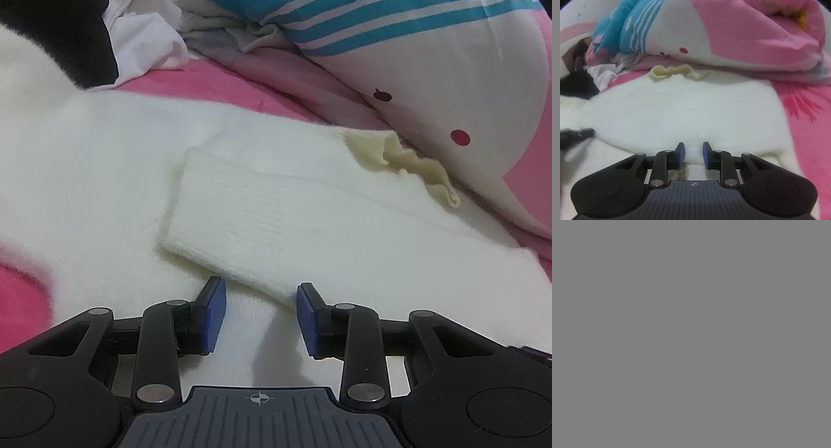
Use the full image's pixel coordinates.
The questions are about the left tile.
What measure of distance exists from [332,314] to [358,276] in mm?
92

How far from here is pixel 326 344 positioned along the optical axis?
10.7 centimetres

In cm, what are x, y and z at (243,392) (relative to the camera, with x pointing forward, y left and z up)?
(6.6, 0.6, -3.4)

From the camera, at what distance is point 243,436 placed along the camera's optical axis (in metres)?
0.054

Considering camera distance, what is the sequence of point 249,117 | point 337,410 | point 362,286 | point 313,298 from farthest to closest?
1. point 249,117
2. point 362,286
3. point 313,298
4. point 337,410

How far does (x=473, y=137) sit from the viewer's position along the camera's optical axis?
315 mm

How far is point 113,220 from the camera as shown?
0.156m

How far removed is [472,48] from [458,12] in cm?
3.8

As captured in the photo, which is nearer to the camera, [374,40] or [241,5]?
[374,40]

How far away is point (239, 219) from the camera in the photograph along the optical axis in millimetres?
185

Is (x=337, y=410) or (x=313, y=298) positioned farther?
(x=313, y=298)

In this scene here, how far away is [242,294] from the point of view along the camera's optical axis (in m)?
0.159

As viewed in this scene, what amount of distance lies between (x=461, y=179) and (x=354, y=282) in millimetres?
252

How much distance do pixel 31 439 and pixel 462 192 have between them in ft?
1.394

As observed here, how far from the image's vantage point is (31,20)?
0.173 meters

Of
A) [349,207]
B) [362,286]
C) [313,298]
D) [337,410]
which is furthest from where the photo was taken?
[349,207]

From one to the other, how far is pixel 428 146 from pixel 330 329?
0.311m

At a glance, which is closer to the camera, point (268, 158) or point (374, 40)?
point (268, 158)

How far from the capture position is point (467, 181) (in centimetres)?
35.8

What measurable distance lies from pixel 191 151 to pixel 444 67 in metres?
0.252

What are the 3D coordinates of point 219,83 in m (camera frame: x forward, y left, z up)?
(0.352, 0.060, 0.149)

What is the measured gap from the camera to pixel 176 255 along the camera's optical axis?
0.520ft

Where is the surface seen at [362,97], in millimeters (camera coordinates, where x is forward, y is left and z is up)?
(374, -98, 141)
